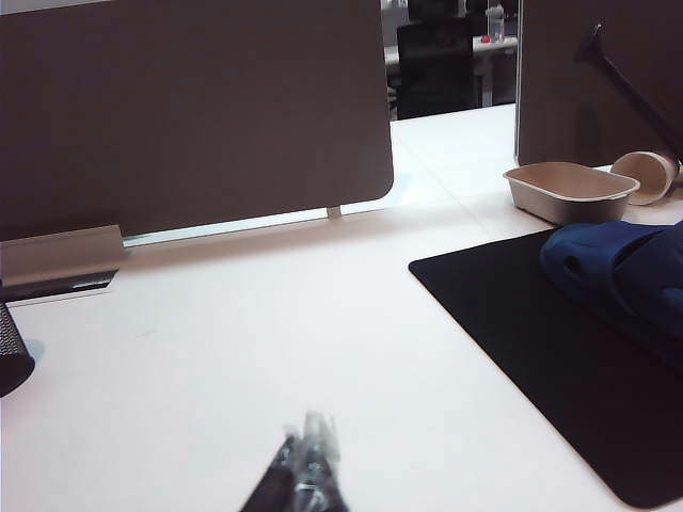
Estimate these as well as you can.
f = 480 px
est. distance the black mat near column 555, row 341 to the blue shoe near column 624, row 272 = 0.08 metres.
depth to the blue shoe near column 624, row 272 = 0.41 metres.
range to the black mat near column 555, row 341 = 0.44 metres.
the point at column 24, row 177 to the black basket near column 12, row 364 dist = 0.35 metres.
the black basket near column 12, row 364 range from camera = 0.48 metres.
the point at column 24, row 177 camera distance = 0.71 metres.
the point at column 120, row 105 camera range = 0.68 metres.
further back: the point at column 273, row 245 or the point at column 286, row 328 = The point at column 273, row 245.
